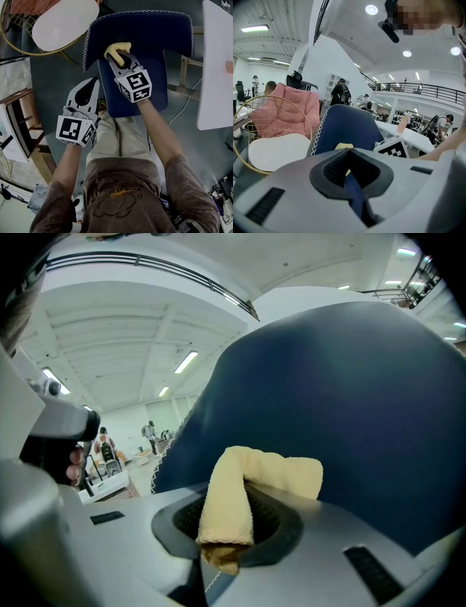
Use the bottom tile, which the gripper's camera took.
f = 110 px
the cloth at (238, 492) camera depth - 7 cm
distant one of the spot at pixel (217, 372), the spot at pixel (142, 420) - the spot at pixel (142, 420)
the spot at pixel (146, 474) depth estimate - 239 cm
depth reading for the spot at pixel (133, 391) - 342 cm
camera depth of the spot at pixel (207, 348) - 287 cm
